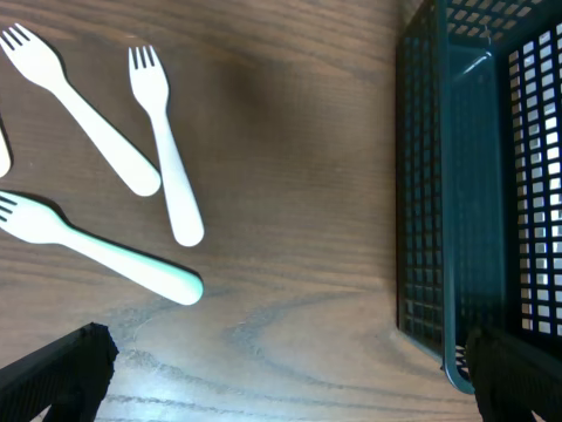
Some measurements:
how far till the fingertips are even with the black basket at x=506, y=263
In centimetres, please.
20.3 centimetres ahead.
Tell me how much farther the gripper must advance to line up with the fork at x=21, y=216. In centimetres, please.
Close to 15.5 centimetres.
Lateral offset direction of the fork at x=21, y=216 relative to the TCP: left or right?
From what I can see, left.
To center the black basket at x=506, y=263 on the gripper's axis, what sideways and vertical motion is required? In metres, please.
Go 0.190 metres right and 0.110 metres down.
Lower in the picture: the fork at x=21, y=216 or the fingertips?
In the picture, the fingertips appear lower than the fork at x=21, y=216.
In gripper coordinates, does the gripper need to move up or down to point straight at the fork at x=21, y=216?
Go down.
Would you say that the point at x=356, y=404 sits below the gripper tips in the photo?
Yes.
